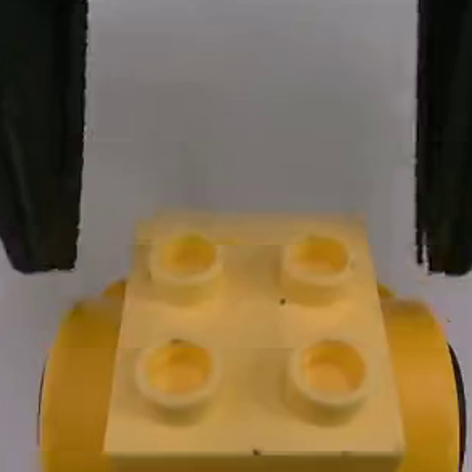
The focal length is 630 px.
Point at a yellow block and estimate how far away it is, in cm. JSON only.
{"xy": [255, 401], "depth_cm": 7.3}
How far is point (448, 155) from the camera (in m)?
0.078
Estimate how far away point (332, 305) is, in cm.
8.0
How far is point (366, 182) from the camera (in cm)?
14.8
